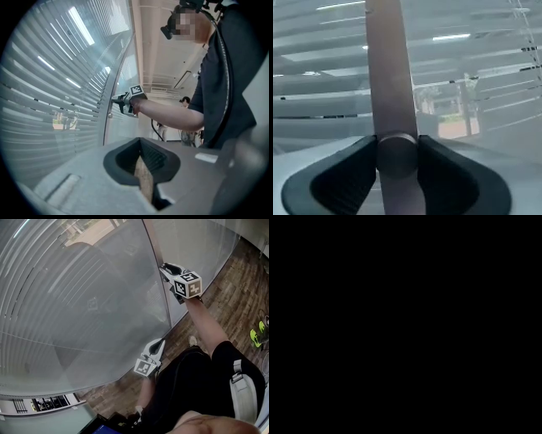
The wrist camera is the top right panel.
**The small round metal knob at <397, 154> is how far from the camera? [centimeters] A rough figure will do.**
About 11 cm

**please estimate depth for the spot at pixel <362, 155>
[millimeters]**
About 94 mm

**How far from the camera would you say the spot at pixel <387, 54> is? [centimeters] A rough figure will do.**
About 10 cm

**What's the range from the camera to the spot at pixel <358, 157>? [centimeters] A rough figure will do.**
About 9 cm

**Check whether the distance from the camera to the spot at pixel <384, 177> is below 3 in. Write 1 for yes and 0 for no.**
0

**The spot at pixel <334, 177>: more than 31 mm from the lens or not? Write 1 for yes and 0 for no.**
1

